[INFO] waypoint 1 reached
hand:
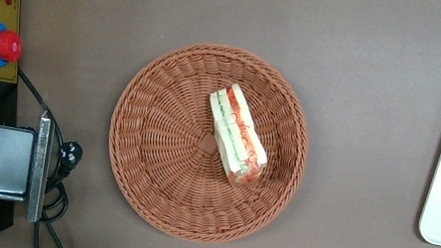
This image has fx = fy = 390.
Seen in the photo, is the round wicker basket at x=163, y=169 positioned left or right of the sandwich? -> left
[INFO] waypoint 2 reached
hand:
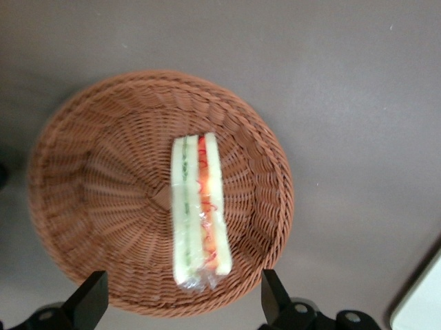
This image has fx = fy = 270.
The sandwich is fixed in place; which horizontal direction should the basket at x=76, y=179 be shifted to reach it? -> right
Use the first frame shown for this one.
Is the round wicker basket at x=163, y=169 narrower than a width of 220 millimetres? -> Nope
